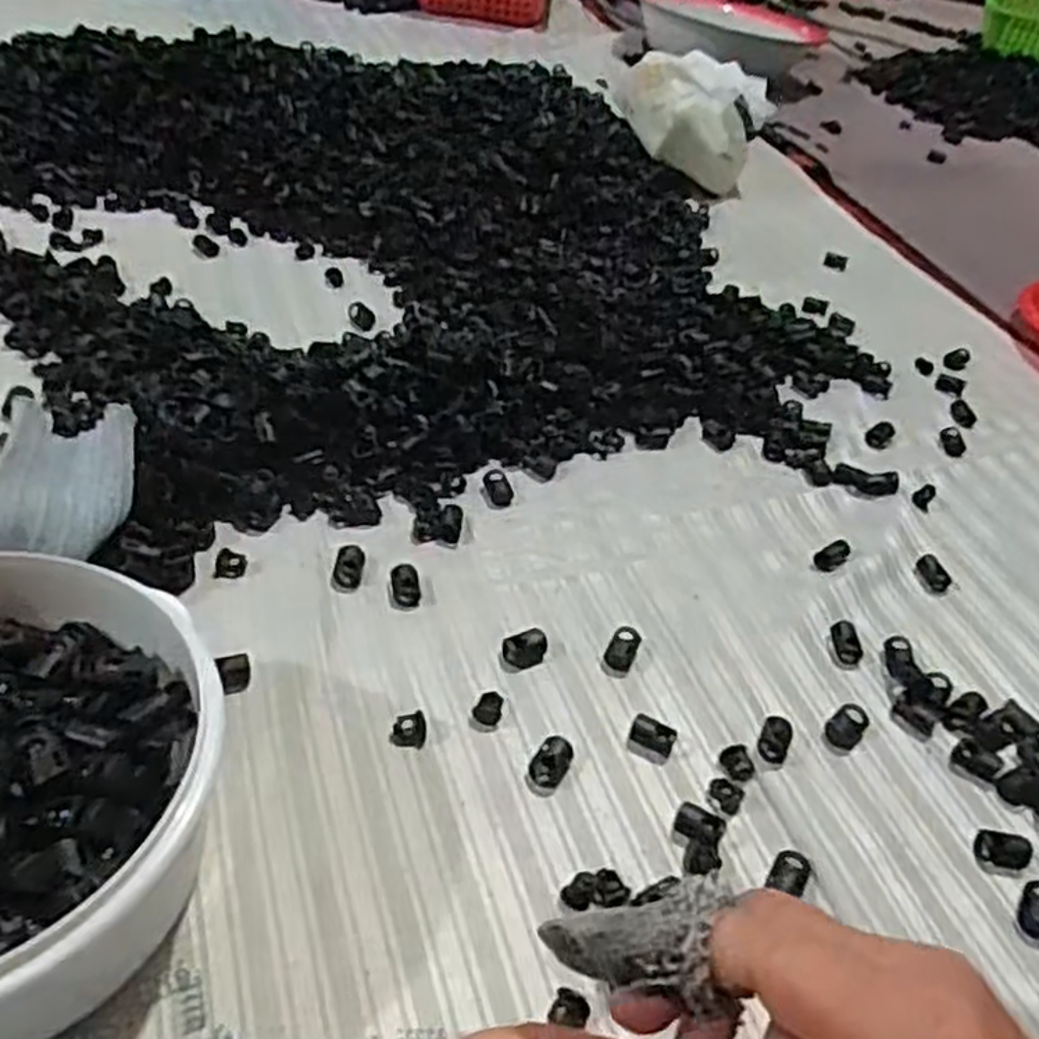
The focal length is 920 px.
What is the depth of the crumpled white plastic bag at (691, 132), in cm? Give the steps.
Edges: (617, 77), (747, 157)
Actual size ≈ 14.1 cm
Size in pixels = √((747 - 617)² + (157 - 77)²) = 153 px
Distance = focal length · actual size / size in pixels = 920 · 14.1 / 153 = 84.8 cm
